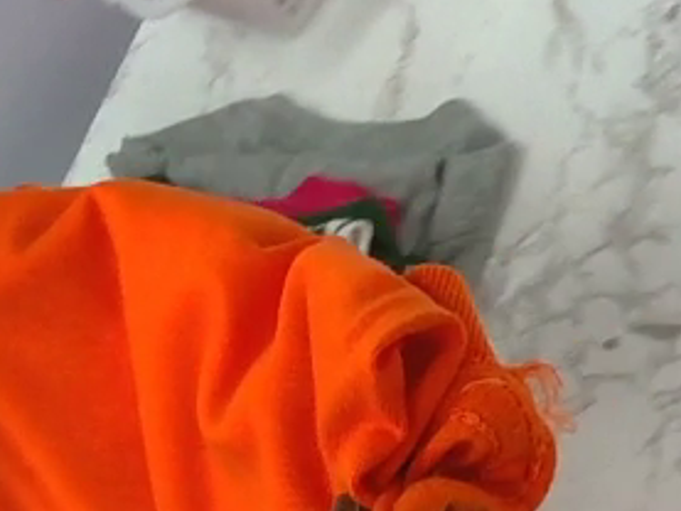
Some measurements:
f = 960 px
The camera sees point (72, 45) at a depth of 768 mm.
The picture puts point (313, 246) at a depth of 166 mm.
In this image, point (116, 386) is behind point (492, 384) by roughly 79 mm.
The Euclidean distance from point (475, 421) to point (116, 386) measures 105 mm.
